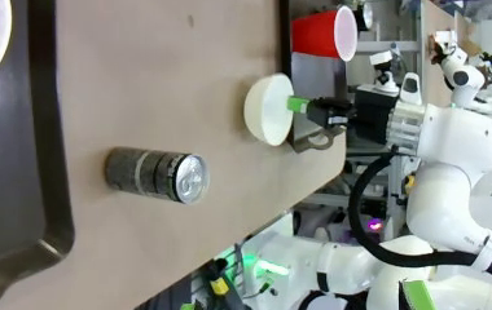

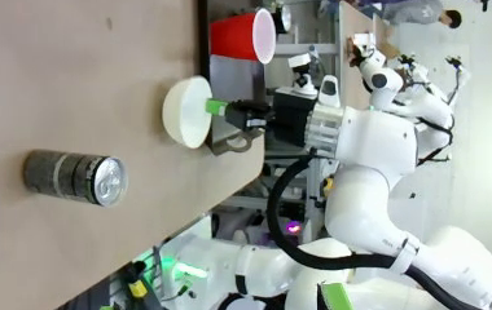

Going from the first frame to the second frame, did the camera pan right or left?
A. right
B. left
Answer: A. right
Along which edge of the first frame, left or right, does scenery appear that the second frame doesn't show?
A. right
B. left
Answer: B. left
